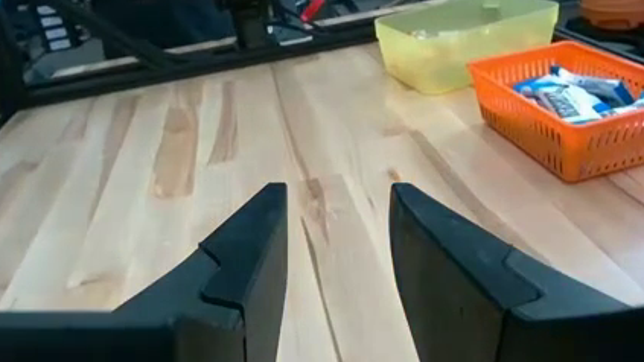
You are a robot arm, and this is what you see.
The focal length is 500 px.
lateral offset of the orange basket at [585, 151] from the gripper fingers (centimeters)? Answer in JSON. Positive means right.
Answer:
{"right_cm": 19}
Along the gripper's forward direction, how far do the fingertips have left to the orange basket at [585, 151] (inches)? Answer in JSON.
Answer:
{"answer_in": 9}
